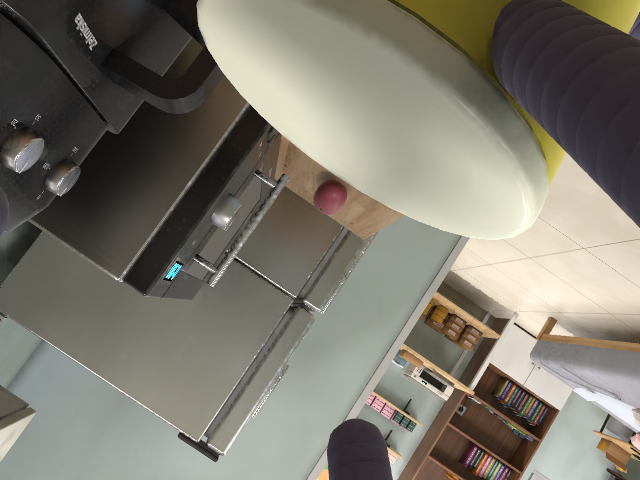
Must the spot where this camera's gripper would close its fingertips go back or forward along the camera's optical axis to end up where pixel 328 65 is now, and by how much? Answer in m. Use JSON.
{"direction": "back", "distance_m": 0.020}

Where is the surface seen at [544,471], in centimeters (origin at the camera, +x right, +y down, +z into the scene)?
(203.5, 209.8, 545.1)

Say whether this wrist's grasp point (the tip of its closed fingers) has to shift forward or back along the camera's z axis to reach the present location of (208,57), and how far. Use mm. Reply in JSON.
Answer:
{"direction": "forward", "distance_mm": 330}

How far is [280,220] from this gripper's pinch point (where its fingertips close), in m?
1.216

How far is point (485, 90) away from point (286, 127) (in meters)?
0.082

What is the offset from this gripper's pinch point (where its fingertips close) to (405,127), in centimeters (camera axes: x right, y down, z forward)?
(2.6, -2.4, -1.5)

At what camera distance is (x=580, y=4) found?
11.5 cm

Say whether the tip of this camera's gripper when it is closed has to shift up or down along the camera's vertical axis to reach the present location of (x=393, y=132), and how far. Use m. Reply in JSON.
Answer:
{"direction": "up", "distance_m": 0.025}

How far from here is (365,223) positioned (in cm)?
107.4

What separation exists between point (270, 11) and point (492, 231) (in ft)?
0.248

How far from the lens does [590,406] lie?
556.2cm

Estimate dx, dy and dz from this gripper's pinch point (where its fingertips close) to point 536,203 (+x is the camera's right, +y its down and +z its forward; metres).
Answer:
(0.053, -0.009, -0.017)

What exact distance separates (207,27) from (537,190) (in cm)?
8.4

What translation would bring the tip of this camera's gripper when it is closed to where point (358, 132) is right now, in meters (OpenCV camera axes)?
(0.018, -0.027, 0.004)

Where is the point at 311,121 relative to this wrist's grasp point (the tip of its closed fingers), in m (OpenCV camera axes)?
(0.006, -0.032, 0.018)

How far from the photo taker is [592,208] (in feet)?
8.433

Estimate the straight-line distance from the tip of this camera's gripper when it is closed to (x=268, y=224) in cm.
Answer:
121.4

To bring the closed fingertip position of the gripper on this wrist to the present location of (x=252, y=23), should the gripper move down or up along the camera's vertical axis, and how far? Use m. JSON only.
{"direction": "up", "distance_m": 0.046}

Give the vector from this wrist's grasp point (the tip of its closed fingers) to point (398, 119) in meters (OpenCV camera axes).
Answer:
(0.025, -0.026, -0.017)

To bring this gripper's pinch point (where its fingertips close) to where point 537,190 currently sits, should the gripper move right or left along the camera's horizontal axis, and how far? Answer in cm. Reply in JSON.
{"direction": "right", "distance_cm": 5.2}
